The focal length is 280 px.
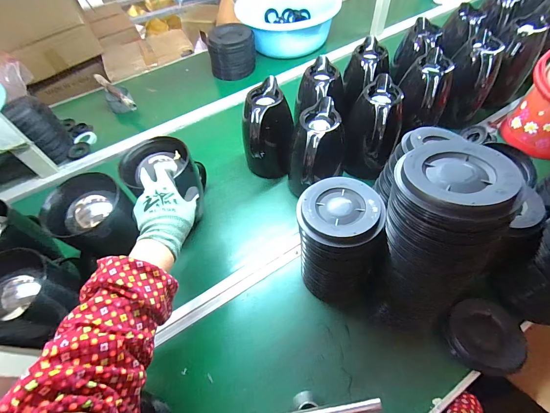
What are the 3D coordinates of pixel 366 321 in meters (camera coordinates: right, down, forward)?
(0.160, 0.202, 0.485)

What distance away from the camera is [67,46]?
1.280 m

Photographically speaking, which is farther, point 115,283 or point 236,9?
point 236,9

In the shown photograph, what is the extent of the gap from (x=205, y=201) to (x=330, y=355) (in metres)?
0.416

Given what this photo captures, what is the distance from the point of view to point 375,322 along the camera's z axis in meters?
0.480

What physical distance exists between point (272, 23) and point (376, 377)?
1.263 metres

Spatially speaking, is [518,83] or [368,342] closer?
[368,342]

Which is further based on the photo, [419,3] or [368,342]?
[419,3]

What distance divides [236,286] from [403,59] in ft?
2.464

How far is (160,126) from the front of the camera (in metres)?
0.864

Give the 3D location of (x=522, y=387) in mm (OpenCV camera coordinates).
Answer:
(434, 318, 484)

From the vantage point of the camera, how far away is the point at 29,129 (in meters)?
0.710

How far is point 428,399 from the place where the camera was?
17.24 inches

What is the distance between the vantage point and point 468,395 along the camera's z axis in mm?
441

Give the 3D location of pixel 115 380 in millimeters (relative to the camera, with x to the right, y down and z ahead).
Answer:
(-162, 178, 282)

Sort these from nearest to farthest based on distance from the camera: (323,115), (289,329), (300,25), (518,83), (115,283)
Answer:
1. (115,283)
2. (289,329)
3. (323,115)
4. (518,83)
5. (300,25)

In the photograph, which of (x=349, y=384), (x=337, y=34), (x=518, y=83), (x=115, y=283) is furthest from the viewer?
(x=337, y=34)

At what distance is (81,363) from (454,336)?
0.533 metres

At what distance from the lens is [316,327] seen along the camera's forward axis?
505 millimetres

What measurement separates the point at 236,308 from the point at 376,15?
112.6 cm

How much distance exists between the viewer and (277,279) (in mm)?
561

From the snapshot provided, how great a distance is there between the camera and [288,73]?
93.5cm

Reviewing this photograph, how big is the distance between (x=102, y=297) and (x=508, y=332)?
0.617 meters
